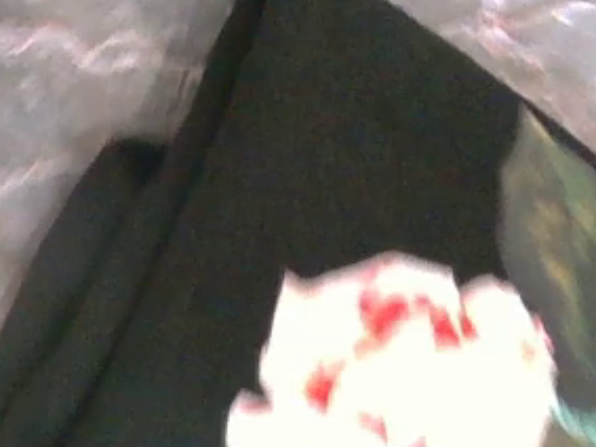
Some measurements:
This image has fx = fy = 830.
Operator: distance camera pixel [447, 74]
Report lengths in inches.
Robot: The camera is 5.2 in from pixel [447, 74].
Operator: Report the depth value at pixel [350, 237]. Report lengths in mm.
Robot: The depth is 127 mm.
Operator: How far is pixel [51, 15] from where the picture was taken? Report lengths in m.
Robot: That's 0.112 m.
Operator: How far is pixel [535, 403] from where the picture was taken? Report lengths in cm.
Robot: Depth: 13.9 cm.
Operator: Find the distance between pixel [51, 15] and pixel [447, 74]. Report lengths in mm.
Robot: Straight line: 60 mm.
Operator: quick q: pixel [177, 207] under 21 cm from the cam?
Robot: yes
